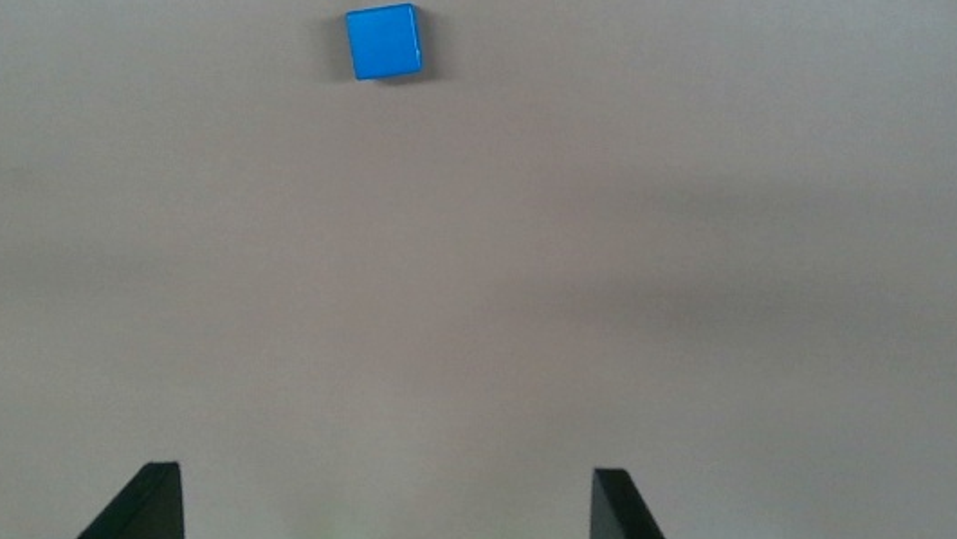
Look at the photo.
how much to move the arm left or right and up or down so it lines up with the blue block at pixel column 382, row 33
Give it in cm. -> left by 2.8 / up by 16.2
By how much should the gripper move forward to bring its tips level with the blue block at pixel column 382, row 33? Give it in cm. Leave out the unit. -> 36.8
